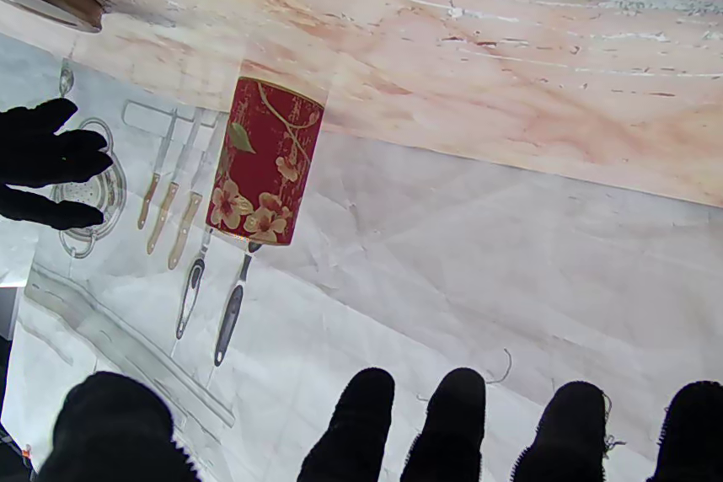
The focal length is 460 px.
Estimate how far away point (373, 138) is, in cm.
63.5
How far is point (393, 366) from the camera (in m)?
0.581
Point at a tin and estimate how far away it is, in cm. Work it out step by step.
Position in the image: (265, 160)
Endpoints: (222, 152), (307, 174)
Size in the image = sqrt((307 - 222)^2 + (174 - 152)^2) = 88 px
True size ≈ 9.2 cm
Distance = focal length * true size / size in the image = 460 * 9.2 / 88 = 48.1 cm
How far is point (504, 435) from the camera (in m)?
0.504
